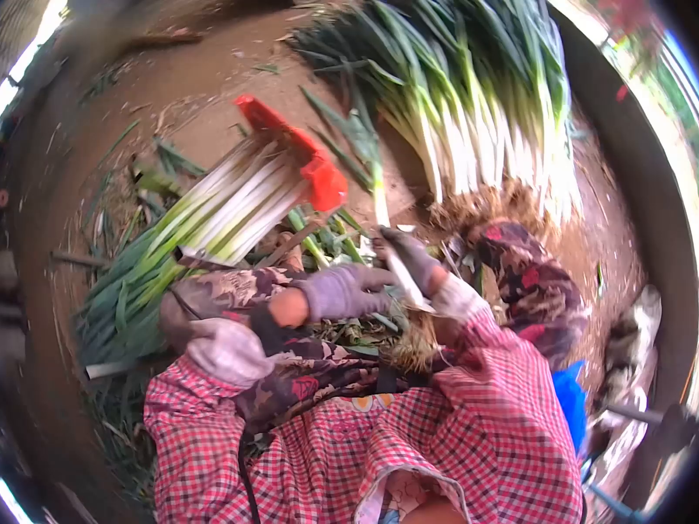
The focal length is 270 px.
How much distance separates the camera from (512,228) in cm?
60.2

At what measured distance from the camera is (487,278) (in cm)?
75.7

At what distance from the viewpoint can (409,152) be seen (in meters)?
0.773

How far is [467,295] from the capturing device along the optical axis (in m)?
0.373

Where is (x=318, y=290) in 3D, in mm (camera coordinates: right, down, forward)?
(-33, 30, 282)

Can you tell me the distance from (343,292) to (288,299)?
2.41 inches

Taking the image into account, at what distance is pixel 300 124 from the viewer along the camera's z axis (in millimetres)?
925

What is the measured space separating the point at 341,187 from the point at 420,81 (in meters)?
0.488

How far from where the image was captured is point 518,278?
1.678 ft

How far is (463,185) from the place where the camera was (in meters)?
0.710

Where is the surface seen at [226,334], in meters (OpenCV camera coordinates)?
(-0.124, 0.075, 0.248)

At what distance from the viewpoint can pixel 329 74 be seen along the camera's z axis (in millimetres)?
843

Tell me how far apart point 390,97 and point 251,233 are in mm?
630

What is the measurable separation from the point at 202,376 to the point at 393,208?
0.700 metres

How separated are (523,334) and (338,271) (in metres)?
0.364

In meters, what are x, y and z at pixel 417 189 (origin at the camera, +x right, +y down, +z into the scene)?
(0.208, -0.220, 0.782)

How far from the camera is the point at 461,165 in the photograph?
0.705 m

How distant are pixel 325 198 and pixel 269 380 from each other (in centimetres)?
36.1
